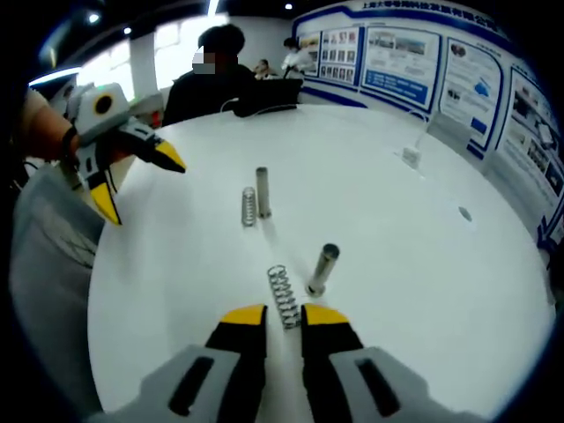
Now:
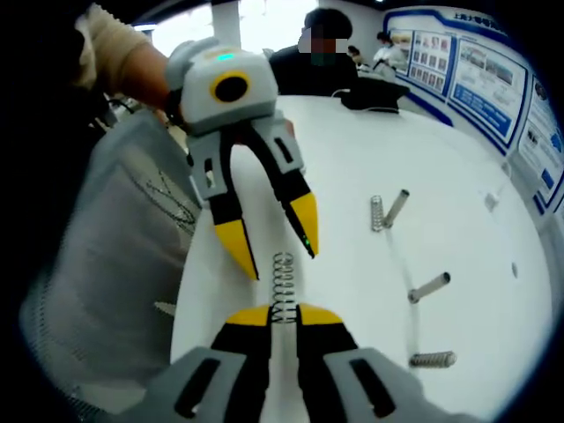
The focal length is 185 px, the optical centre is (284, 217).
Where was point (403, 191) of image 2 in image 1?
[259, 170]
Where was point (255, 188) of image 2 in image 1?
[136, 216]
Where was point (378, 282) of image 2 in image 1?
[257, 281]
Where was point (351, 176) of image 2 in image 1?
[226, 178]
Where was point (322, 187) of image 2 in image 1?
[193, 197]
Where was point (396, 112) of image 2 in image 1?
[293, 107]
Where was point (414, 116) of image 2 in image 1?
[314, 107]
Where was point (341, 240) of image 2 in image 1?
[209, 245]
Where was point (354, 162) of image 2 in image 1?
[232, 164]
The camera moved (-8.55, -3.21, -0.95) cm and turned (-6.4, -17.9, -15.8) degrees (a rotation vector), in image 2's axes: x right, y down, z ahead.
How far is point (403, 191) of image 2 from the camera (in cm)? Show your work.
Match in image 1: (259, 170)
Lens distortion: too large to triangulate
Depth by eye ≈ 17.1 cm
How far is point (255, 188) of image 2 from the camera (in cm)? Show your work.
Match in image 1: (136, 216)
Lens distortion: too large to triangulate
Depth by eye ≈ 25.8 cm
